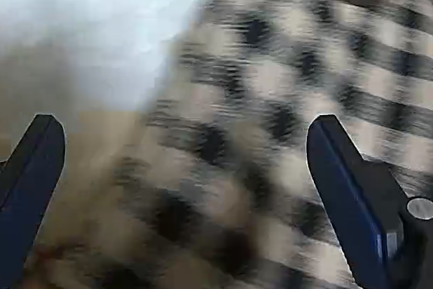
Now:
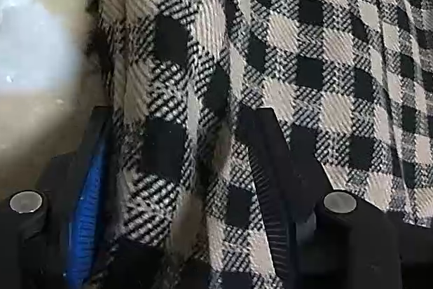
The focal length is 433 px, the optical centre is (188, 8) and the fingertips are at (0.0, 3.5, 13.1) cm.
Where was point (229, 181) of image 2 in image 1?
[296, 195]
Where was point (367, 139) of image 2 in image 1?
out of view
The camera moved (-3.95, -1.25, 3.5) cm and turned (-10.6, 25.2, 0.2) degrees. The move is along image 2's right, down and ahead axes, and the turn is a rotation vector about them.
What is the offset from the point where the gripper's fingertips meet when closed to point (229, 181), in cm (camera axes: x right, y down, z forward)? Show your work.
Same point in image 1: (296, 195)
Lens distortion: noticeable, but triangulation still works here
With the camera's turn undone = (296, 195) rotated by (10.6, -25.2, -0.2) degrees = (102, 104)
Parallax in x = 102 - 229 = -127 px
Pixels from centre = 102 - 188 = -86 px
Depth = (focal length * move right - pixels from centre * move ahead) / parallax = (433 * (-3.95) - (-86) * 3.5) / (-127) = (-1710.35 - (-301)) / (-127) = -1409.35 / (-127) = 11.1 cm
Right of the camera: about 1.1 cm
Down from the camera: about 4.7 cm
From the fingertips = (right, down, depth) - fingertips = (1.1, 4.7, 11.1) - (0.0, 3.5, 13.1) = (1.1, 1.2, -2.0) cm
Between the fingers? yes
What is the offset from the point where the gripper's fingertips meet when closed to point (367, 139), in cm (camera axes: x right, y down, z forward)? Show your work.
Same point in image 1: out of view, so can't triangulate
Depth: about 15.9 cm
Right of the camera: about 7.3 cm
Down from the camera: about 5.3 cm
From the fingertips = (right, down, depth) - fingertips = (7.3, 5.3, 15.9) - (0.0, 3.5, 13.1) = (7.3, 1.8, 2.8) cm
Between the fingers? no
